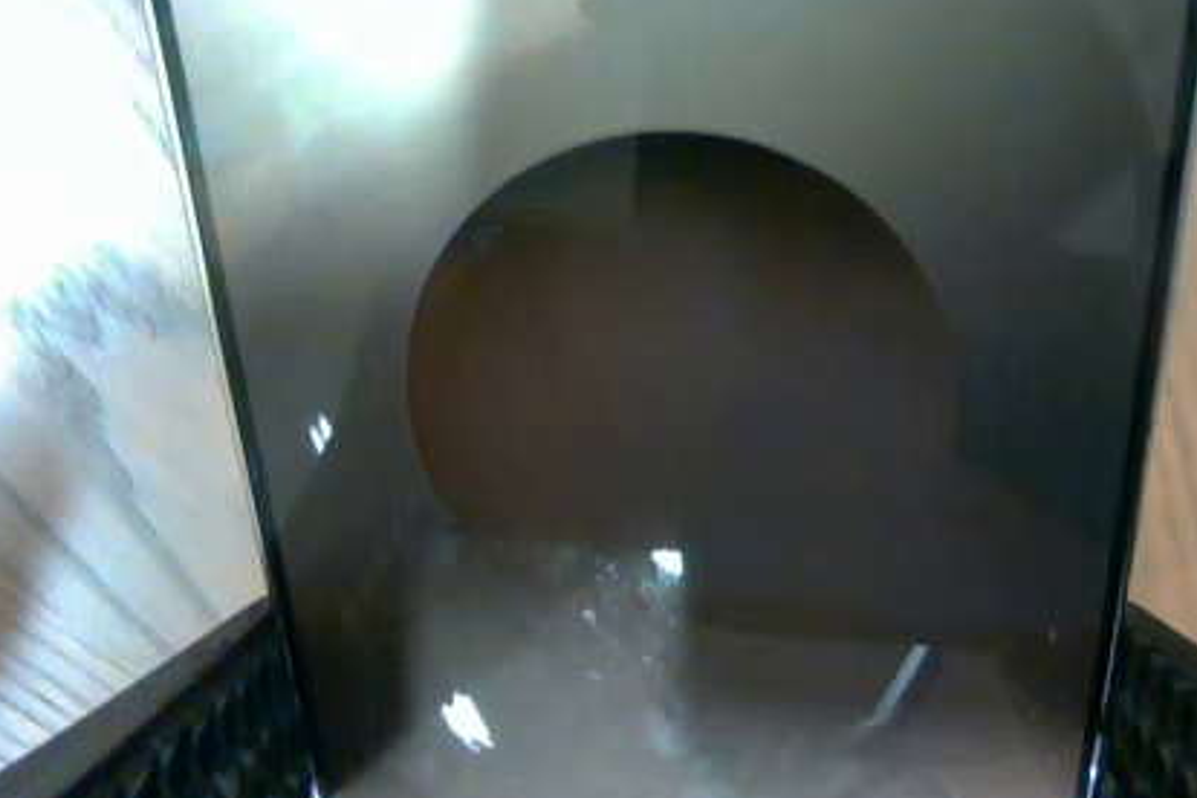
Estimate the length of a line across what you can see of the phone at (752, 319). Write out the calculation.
Physical span: about 7.8 cm
Edges: (218, 319), (1160, 319)
Span in pixels = 1160 - 218 = 942 px
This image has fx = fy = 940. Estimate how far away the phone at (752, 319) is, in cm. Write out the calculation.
Depth = focal length * physical span / span in pixels = 940 * 7.8 / 942 = 7.8 cm
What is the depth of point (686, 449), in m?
0.081
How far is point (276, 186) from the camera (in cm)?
7.5
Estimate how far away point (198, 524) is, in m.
0.252
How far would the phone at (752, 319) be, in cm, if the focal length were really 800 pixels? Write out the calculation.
Depth = focal length * physical span / span in pixels = 800 * 7.8 / 942 = 6.6 cm
